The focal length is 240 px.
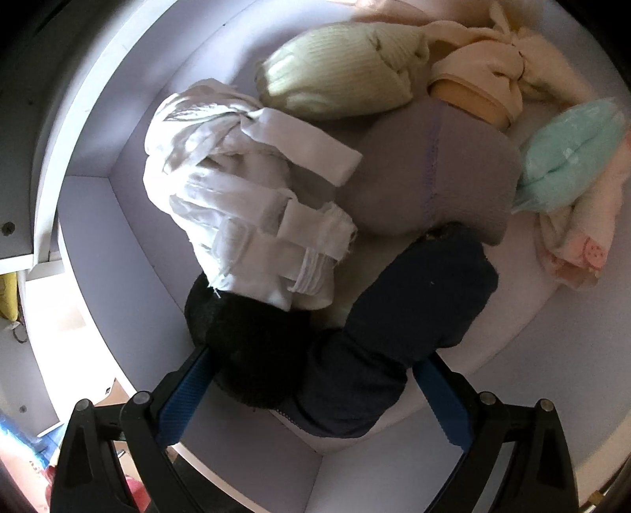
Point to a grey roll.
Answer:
[437,176]

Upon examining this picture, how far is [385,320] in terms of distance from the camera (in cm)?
8.7

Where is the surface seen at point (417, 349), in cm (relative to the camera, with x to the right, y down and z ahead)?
(4.0, 3.0, 8.4)

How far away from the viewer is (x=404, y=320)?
0.084 meters

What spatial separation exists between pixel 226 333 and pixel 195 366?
0.067 feet

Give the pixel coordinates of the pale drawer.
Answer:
(102, 253)

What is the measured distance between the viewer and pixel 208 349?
0.100m

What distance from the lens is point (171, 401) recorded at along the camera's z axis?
6.4cm

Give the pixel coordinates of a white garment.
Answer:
(245, 213)

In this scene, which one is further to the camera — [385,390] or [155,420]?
[385,390]

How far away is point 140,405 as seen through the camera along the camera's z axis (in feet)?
0.181

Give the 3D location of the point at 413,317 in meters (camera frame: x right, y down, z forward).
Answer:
(0.037, 0.017, 0.083)

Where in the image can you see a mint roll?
(567, 158)

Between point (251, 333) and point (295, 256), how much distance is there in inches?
1.44

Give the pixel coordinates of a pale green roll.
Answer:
[339,71]

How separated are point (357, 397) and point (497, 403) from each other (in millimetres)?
55

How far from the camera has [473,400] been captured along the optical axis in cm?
6.0

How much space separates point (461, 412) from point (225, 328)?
9.5cm

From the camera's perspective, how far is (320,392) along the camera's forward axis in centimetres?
9.8

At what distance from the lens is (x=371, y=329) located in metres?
0.090
